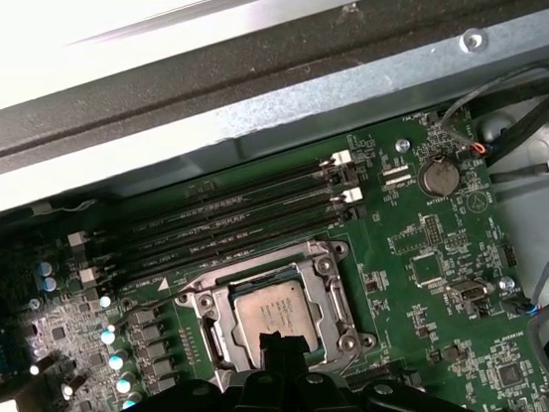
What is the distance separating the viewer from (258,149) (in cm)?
19.3

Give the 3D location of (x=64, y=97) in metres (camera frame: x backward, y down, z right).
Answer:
(-0.073, -0.021, -0.040)

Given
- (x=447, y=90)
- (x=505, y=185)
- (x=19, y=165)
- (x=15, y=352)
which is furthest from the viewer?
(x=505, y=185)

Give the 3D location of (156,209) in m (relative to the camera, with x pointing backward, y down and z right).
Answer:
(-0.222, 0.002, -0.068)

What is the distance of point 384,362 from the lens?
0.230m

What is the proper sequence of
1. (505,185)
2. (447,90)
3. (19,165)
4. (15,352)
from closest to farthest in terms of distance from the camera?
(19,165) < (447,90) < (15,352) < (505,185)

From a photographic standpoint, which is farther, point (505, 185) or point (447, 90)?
point (505, 185)

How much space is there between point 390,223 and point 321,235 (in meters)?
0.041

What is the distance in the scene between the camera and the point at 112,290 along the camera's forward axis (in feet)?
0.703

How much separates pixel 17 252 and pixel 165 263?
0.086m

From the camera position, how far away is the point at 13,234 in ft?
0.706

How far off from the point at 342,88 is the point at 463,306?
19.9 cm

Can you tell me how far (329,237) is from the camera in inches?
8.94

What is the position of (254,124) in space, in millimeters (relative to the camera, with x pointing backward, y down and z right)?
(-77, -16, -4)

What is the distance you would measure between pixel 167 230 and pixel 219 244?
0.102 feet

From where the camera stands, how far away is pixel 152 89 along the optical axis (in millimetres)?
74

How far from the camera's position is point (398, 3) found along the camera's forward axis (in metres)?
0.075

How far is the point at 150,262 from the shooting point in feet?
0.729

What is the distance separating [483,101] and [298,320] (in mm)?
175

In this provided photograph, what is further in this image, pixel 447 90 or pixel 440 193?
pixel 440 193

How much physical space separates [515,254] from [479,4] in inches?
8.43

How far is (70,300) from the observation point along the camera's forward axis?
221 millimetres

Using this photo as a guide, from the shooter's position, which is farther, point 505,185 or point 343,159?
point 505,185
